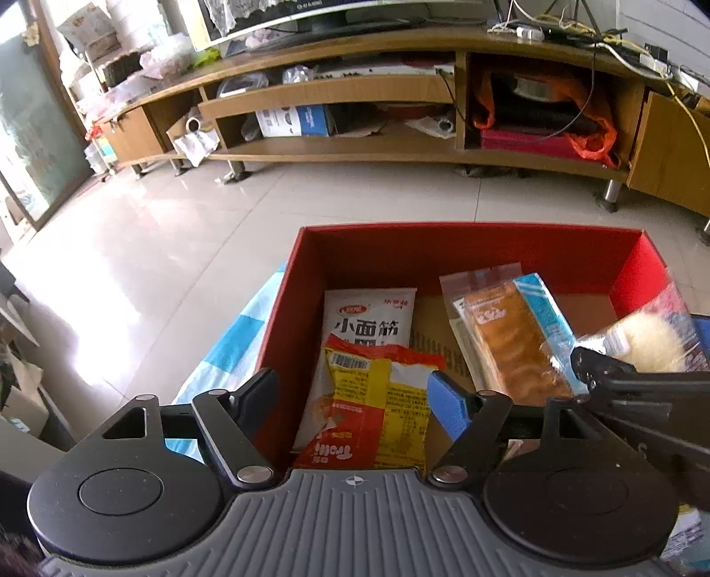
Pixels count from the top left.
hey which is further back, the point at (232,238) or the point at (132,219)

point at (132,219)

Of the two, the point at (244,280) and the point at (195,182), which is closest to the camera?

point at (244,280)

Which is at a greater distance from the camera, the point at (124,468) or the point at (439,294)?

point at (439,294)

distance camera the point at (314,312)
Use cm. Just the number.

24.0

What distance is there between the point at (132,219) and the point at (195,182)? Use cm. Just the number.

29.0

